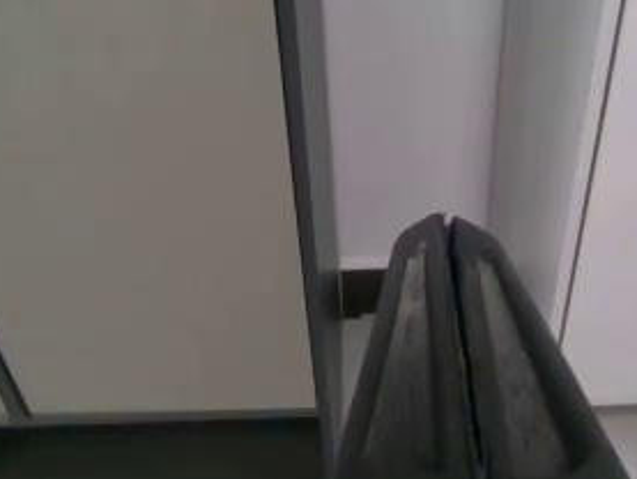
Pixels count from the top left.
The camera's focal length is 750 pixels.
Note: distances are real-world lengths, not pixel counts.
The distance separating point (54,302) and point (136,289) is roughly 60mm.
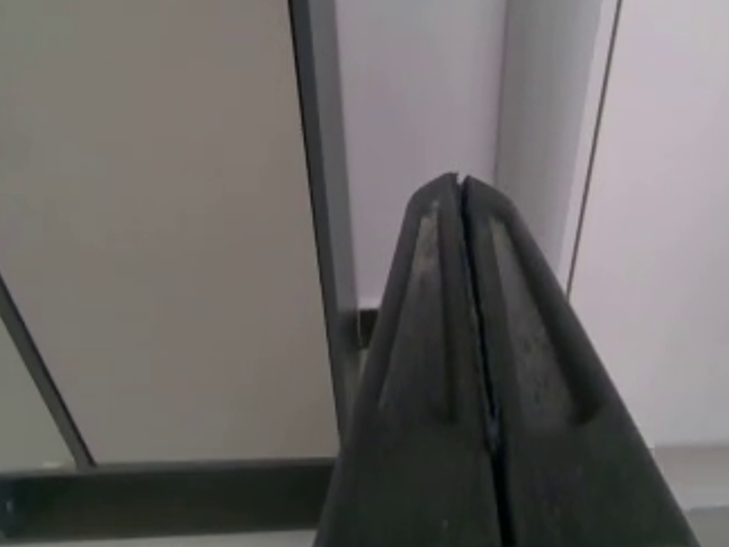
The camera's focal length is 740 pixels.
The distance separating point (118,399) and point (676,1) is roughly 513mm.
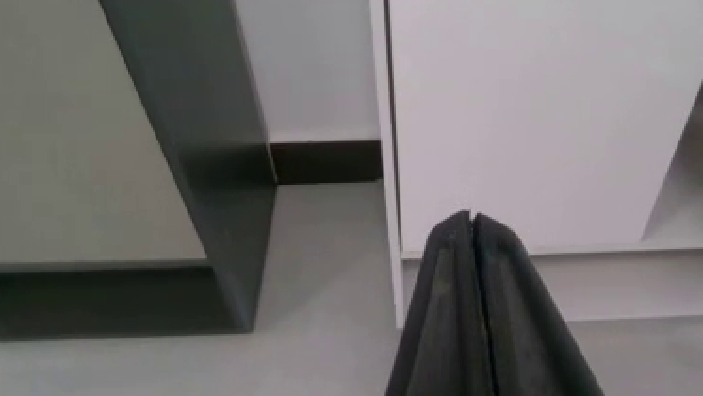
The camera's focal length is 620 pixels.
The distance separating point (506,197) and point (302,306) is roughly 302mm.
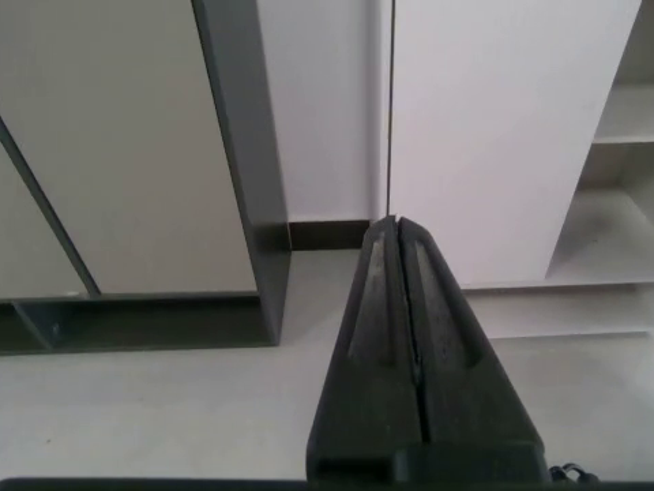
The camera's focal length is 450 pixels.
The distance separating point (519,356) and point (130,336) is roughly 649mm.
